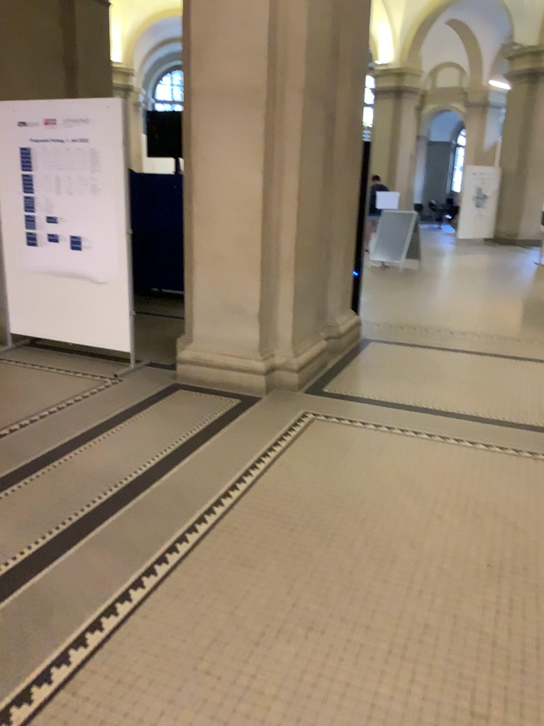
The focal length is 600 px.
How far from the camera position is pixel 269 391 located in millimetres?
4238

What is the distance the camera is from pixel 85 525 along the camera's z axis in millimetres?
2564

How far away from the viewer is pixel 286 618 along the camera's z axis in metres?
2.06

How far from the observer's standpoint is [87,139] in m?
4.36

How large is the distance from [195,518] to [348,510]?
69cm

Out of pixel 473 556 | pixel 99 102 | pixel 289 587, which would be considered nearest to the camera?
pixel 289 587

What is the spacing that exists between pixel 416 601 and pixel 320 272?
287 cm

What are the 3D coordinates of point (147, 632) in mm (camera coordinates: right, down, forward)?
(-401, 900, 1964)

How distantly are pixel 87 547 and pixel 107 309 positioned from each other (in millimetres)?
2545

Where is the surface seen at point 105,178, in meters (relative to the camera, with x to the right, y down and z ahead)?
(-1.19, -1.26, 4.34)

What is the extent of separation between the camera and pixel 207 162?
158 inches

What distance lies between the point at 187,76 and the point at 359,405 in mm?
2429

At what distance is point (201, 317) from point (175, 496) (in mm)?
1743

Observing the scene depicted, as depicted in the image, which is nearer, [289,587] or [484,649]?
[484,649]

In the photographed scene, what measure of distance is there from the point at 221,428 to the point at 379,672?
1997 mm

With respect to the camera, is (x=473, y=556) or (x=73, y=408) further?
(x=73, y=408)

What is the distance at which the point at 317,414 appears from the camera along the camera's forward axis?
3904mm

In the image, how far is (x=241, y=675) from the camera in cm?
180

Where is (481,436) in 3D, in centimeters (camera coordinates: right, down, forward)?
(127, 49, 364)

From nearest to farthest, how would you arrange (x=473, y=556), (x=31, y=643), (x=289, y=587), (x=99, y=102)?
(x=31, y=643)
(x=289, y=587)
(x=473, y=556)
(x=99, y=102)

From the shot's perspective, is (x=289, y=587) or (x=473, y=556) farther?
(x=473, y=556)

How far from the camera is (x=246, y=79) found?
3.79 meters

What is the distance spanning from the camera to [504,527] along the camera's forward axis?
265 centimetres
